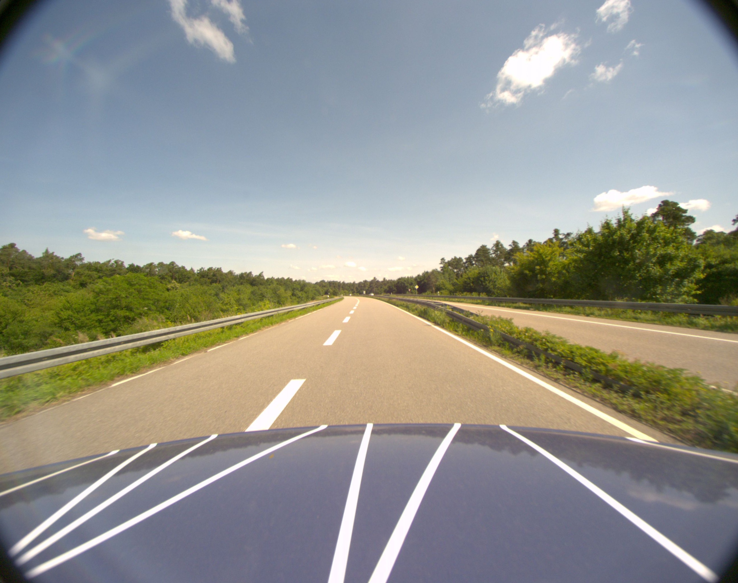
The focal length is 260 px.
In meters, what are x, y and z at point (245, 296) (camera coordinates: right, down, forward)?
(-37.08, 0.66, 76.60)

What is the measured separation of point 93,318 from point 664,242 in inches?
2190

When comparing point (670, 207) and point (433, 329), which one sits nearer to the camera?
point (433, 329)

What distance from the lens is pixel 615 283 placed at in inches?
591

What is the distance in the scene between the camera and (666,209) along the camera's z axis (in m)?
45.9

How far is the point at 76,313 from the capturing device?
1402 inches

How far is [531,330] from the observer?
967 cm

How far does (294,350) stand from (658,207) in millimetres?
71233

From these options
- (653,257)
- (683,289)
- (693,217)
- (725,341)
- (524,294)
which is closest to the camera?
(725,341)

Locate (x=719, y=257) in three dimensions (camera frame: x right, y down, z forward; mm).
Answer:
(35010, -3676, 25974)

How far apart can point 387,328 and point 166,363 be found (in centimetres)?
765

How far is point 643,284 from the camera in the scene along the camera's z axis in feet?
44.7

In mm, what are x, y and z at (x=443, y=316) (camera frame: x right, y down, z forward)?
(3106, 961, 11050)

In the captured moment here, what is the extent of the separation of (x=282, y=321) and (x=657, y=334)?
1554 cm

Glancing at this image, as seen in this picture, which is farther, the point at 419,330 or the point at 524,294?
the point at 524,294

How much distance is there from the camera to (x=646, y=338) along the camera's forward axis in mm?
7635

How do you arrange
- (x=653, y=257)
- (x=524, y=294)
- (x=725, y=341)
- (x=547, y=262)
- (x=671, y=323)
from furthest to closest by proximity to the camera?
(x=524, y=294), (x=547, y=262), (x=653, y=257), (x=671, y=323), (x=725, y=341)

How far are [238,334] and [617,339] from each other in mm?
12642

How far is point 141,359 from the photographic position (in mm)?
6303

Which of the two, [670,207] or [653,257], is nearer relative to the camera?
[653,257]

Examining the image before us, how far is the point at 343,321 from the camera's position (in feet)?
49.6

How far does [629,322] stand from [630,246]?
272 inches

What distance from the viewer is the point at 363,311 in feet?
71.6
